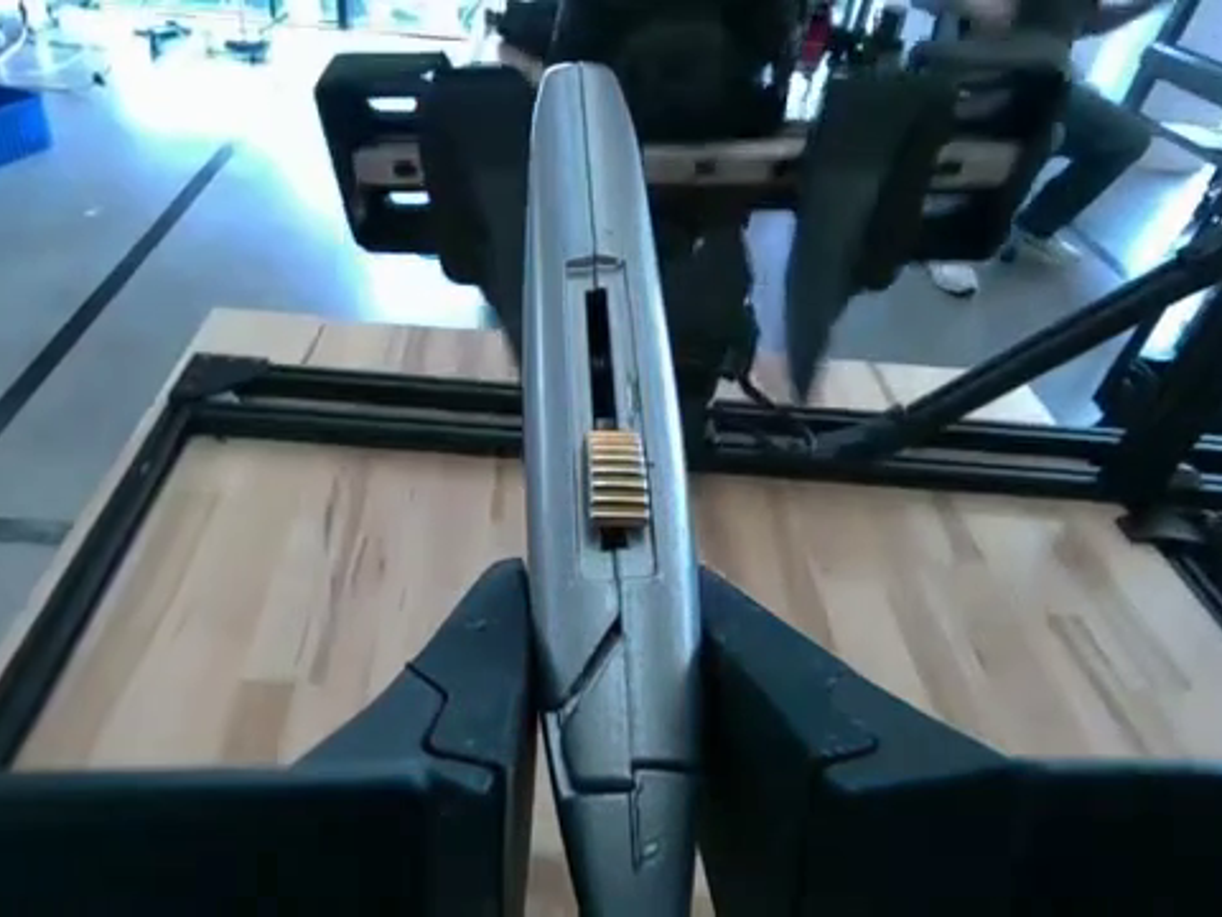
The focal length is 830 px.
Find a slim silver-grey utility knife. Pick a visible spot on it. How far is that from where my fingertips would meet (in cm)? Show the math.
Where the fingertips would meet: pixel (605, 610), depth ≈ 11.0 cm
Slim silver-grey utility knife: pixel (596, 485), depth ≈ 9.1 cm
Ahead = object depth - fingertip depth = 9.1 - 11.0 = -1.9 cm
Right of the fingertips ≈ -0.3 cm
Down from the fingertips ≈ -1.7 cm
Straight-line distance = √(ahead² + right² + down²) = √((-1.9)² + (-0.3)² + (-1.7)²) = 2.6 cm
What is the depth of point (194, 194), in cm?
364.3
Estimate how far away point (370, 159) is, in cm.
22.4
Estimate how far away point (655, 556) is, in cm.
8.9
